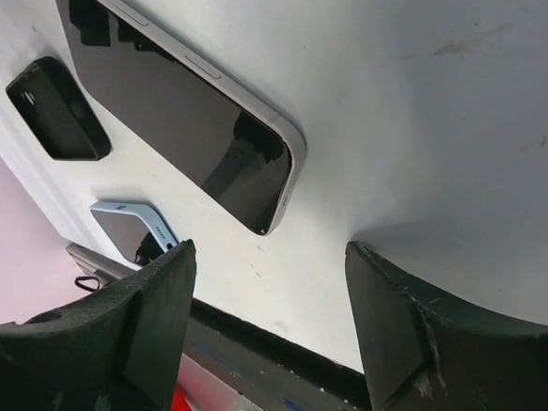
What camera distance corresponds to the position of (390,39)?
0.09 metres

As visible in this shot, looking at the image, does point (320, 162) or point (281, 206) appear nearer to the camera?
point (320, 162)

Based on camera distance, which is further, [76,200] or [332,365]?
[76,200]

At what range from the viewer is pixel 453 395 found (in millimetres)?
64

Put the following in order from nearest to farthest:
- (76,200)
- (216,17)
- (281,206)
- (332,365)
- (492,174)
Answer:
(492,174) → (216,17) → (281,206) → (332,365) → (76,200)

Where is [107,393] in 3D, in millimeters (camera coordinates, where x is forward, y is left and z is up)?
(71, 32, -37)

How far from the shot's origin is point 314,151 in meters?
0.13

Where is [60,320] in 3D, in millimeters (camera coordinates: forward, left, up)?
(70, 41, -22)

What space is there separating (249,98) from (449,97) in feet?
0.23

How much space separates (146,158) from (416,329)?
0.675 ft

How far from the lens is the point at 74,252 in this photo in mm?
760

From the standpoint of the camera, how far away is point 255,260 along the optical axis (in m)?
0.22

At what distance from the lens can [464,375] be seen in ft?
0.19

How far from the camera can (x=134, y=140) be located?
234 millimetres

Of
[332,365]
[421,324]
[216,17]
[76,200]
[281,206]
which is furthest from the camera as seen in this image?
[76,200]

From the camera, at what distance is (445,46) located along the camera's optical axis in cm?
8.4

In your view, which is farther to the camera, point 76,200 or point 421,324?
point 76,200

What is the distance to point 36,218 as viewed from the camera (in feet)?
2.56

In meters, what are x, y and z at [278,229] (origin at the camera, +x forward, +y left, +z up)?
(0.178, -0.002, -0.011)

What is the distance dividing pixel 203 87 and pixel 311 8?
5.5cm

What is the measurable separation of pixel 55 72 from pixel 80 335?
23.5cm

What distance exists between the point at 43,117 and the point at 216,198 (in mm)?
239

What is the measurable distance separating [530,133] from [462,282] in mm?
57
